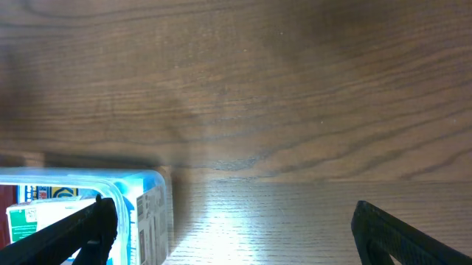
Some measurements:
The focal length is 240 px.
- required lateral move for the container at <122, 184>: left
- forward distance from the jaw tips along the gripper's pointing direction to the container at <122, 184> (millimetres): 108
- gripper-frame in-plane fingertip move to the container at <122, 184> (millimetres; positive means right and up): [-104, -65]
